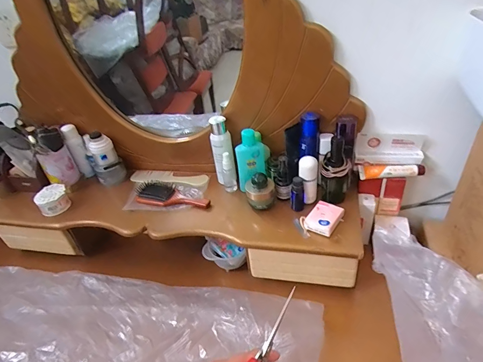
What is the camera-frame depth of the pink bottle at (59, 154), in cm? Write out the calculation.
Edges: (40, 128), (69, 187)
Physical size across the line of sight ≈ 16.6 cm
Apparent size = √((69 - 40)² + (187 - 128)²) = 66 px
Focal length ≈ 320 px
Depth = focal length × physical size / apparent size = 320 × 16.6 / 66 = 80.5 cm
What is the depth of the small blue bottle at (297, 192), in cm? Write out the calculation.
Edges: (296, 176), (297, 211)
Physical size across the line of sight ≈ 7.5 cm
Apparent size = √((297 - 296)² + (211 - 176)²) = 35 px
Depth = focal length × physical size / apparent size = 320 × 7.5 / 35 = 68.6 cm
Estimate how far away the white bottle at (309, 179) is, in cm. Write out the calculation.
Edges: (308, 155), (308, 204)
Physical size across the line of sight ≈ 10.4 cm
Apparent size = 204 - 155 = 49 px
Depth = focal length × physical size / apparent size = 320 × 10.4 / 49 = 67.9 cm
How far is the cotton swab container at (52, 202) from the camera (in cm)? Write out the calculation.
Edges: (35, 204), (66, 189)
Physical size across the line of sight ≈ 8.5 cm
Apparent size = √((66 - 35)² + (204 - 189)²) = 34 px
Depth = focal length × physical size / apparent size = 320 × 8.5 / 34 = 80.0 cm
